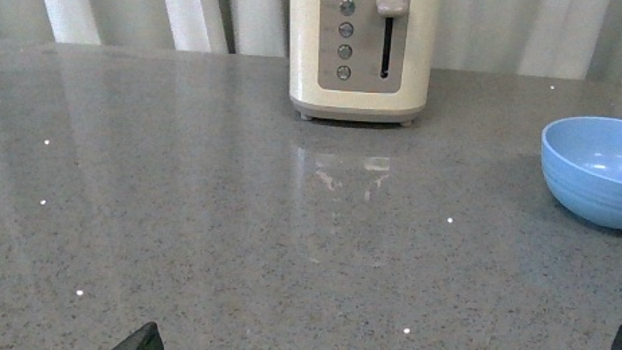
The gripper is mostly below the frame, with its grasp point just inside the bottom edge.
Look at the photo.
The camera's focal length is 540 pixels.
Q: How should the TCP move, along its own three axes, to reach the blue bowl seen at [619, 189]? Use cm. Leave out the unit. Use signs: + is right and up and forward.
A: [19.7, -9.5, 26.5]
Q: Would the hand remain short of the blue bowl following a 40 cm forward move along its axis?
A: no
